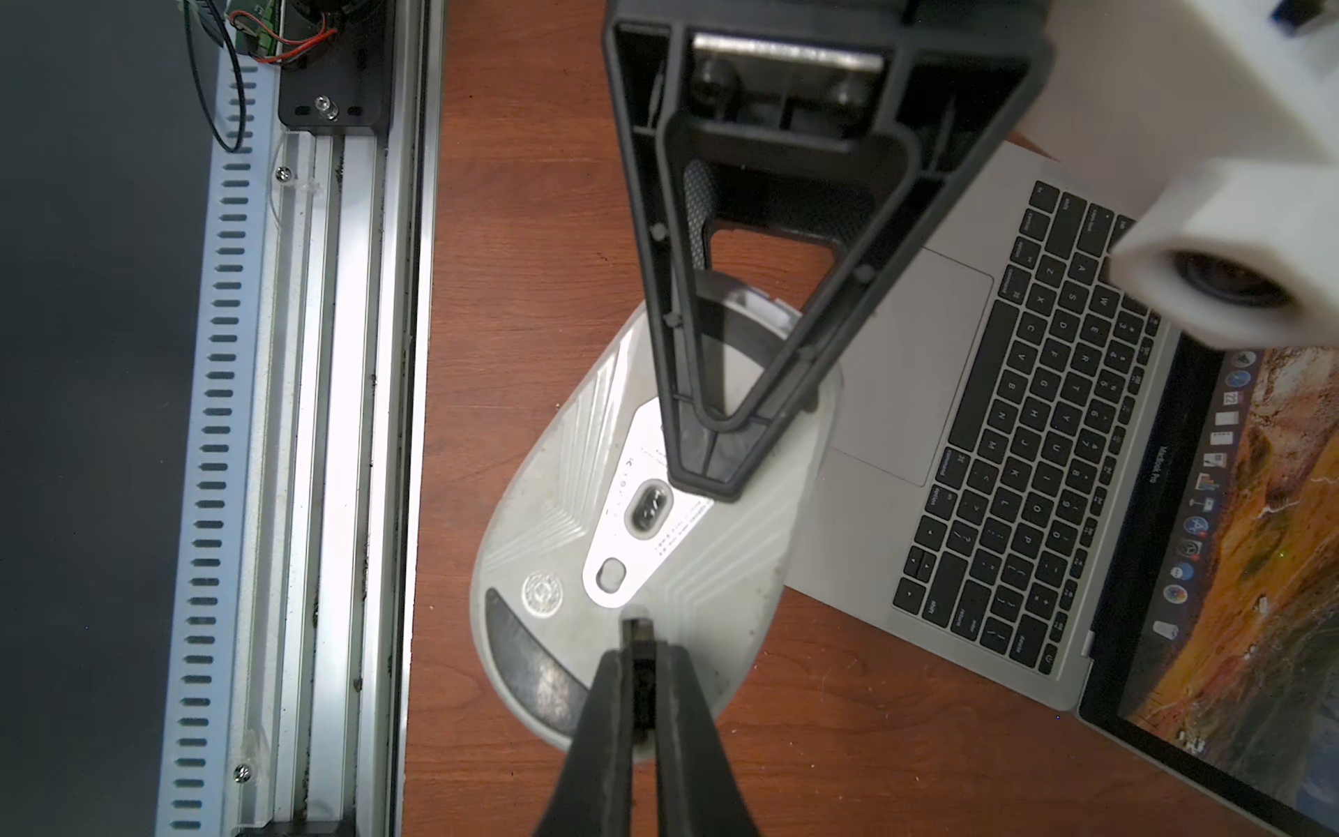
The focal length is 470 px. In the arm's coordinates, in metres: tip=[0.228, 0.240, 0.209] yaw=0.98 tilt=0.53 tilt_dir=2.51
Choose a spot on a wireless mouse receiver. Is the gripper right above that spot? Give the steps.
Wireless mouse receiver: pixel (638, 634)
Where the gripper would land: (642, 520)
Gap right in the picture ≈ -0.003 m
Gap up in the picture ≈ 0.009 m (measured in the arm's xy plane; from this camera angle, the point appears below the landing spot)
Picture right, in the arm's axes = (cos(yaw), sin(yaw)) = (cos(0.98), sin(0.98)) = (0.557, 0.830)
Picture up, in the arm's axes = (-sin(yaw), cos(yaw)) = (-0.830, 0.557)
Move = gap right · picture right + gap up · picture up = -0.003 · (0.557, 0.830) + 0.009 · (-0.830, 0.557) = (-0.009, 0.003) m
Target = tip + move = (0.228, 0.240) + (-0.009, 0.003) = (0.219, 0.243) m
Length of the move = √((-0.009)² + 0.003²) = 0.009 m
Lined up (within 0.02 m)? 0.009 < 0.02, so yes
